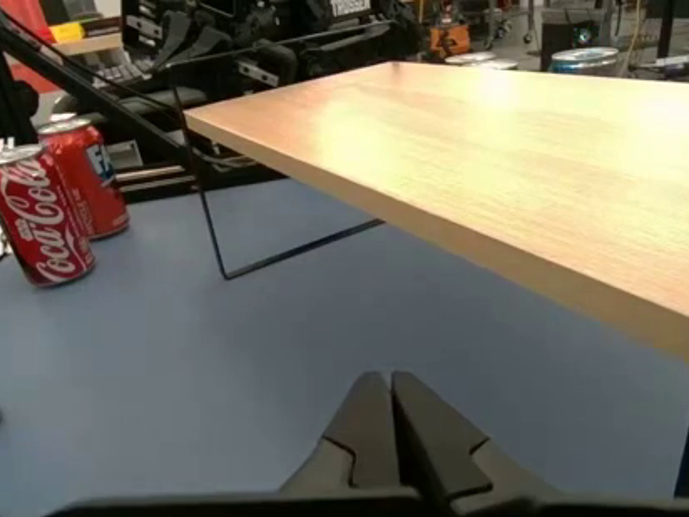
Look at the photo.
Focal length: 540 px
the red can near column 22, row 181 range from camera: 490 mm
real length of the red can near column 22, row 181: 131 mm
